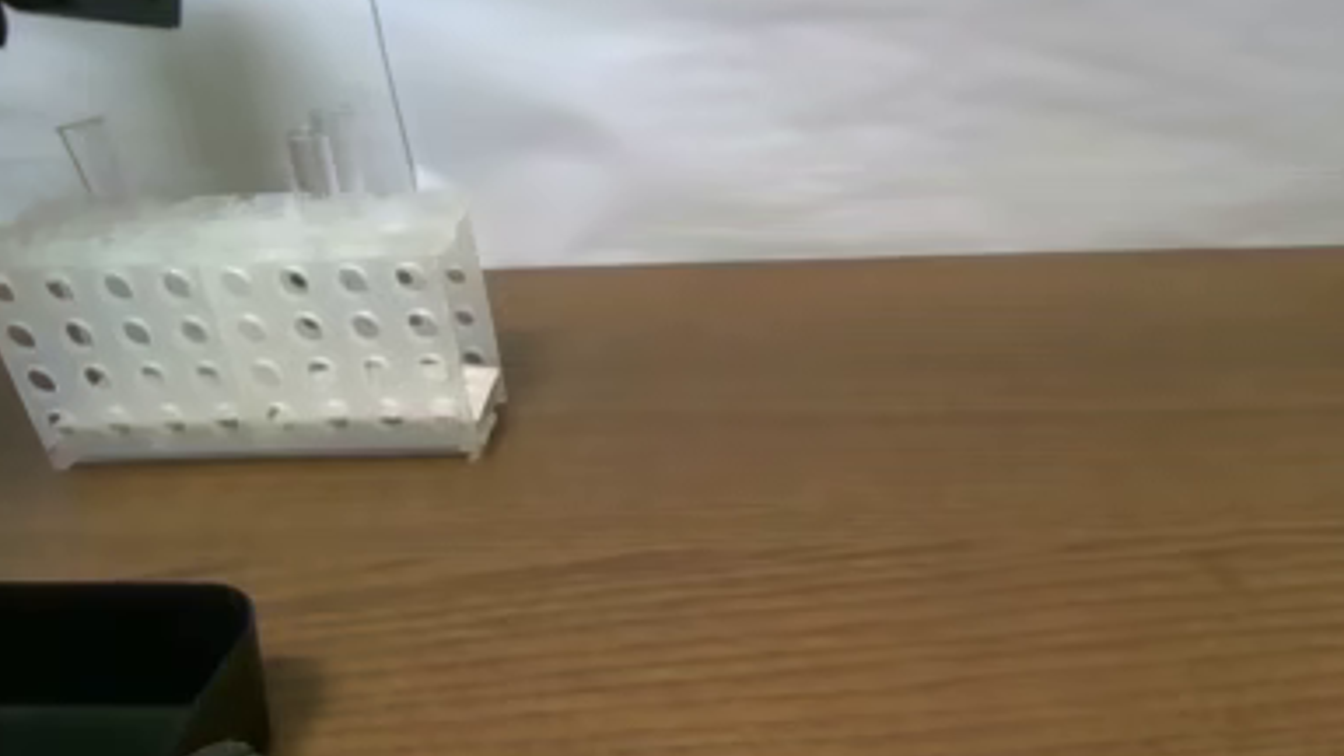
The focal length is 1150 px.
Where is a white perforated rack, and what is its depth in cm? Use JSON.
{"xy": [225, 323], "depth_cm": 43.4}
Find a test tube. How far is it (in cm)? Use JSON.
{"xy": [85, 131], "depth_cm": 57.5}
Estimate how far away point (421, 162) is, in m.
0.593
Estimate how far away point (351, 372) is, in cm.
44.8
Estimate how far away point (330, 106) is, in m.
0.578
